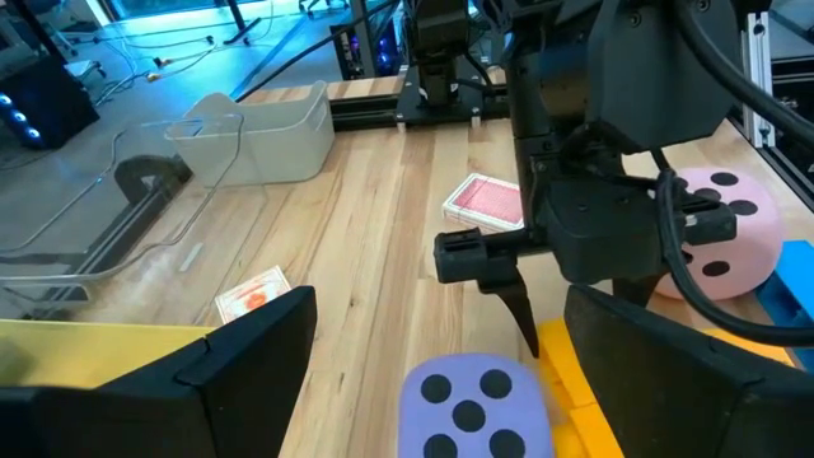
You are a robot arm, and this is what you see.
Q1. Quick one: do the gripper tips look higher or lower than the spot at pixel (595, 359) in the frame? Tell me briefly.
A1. In the frame, the gripper tips appear higher than the spot at pixel (595, 359).

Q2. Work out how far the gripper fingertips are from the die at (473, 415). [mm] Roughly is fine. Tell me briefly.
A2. About 130mm straight-line.

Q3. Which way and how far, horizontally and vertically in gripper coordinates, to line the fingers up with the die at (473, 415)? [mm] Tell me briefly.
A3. You'd move 23mm to the right and 106mm down.

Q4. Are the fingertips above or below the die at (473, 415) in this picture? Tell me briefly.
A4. The fingertips appear above the die at (473, 415) in the picture.

